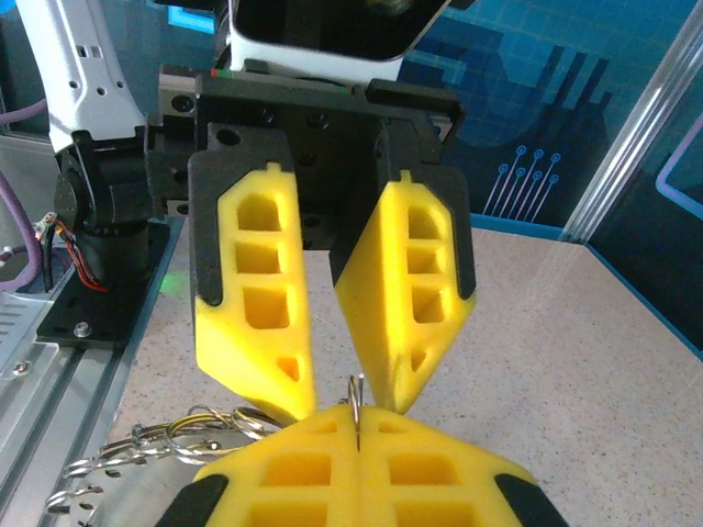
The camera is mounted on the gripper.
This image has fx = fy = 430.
[request] What is the distance between the camera and the point at (x=658, y=66)?
[reply] Depth: 709 mm.
[request] Quick one: how much further out is the point at (x=672, y=324) than the point at (x=483, y=327)?
[reply] It's 148 mm deeper.
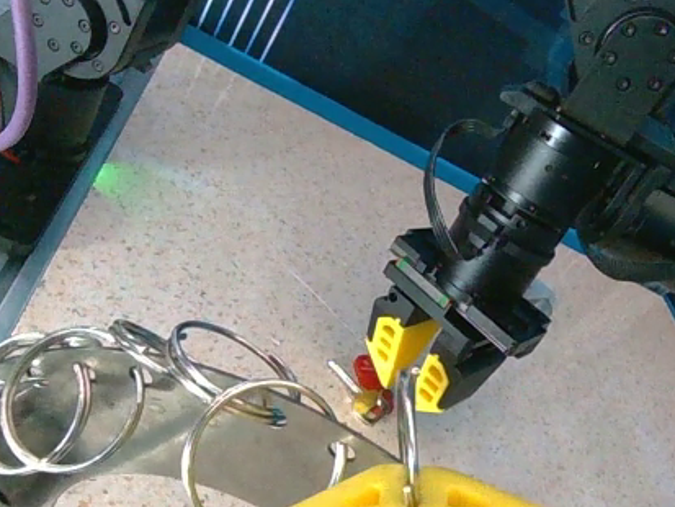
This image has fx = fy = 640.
[request] What is the distance between the camera and the point at (x=198, y=103)?
[reply] Depth: 585 mm.
